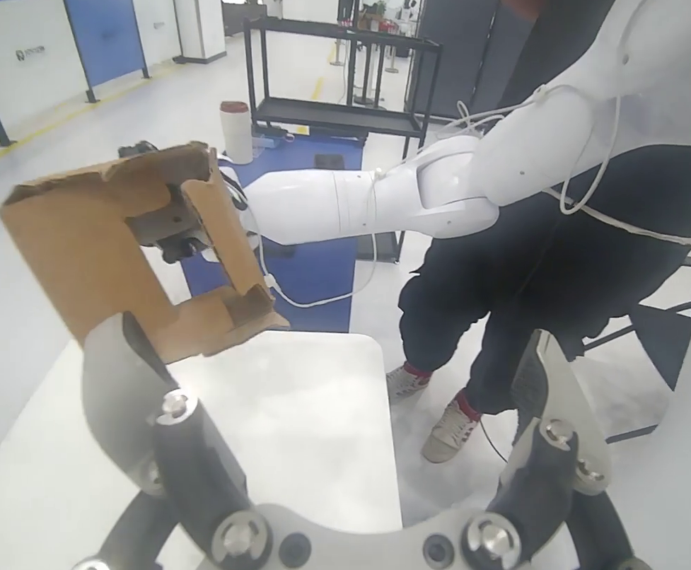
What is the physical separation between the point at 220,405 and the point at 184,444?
54.7 centimetres

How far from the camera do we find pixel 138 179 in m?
0.138

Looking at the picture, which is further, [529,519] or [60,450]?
[60,450]

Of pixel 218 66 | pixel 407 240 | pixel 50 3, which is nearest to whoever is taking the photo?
pixel 407 240

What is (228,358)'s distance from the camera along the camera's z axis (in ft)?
2.100

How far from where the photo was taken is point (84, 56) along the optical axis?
380.8 centimetres

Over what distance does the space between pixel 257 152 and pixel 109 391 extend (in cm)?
112.3

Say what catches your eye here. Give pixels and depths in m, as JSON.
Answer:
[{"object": "black shelf rack", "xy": [340, 105], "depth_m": 1.858}, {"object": "carton", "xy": [123, 247], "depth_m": 0.141}]

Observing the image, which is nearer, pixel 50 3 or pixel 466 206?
pixel 466 206

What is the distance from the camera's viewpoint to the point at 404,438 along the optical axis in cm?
122.3

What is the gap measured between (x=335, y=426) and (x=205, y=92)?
17.205ft

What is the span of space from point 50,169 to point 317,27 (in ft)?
8.108

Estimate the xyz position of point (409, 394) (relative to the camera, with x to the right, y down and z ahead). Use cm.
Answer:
(25.7, 44.1, 132.4)

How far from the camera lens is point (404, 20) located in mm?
5117

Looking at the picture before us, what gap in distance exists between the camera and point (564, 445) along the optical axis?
69mm

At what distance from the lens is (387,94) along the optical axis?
16.378ft

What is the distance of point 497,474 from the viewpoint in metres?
1.122

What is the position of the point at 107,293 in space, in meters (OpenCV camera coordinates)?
(-0.096, 0.004, 0.140)
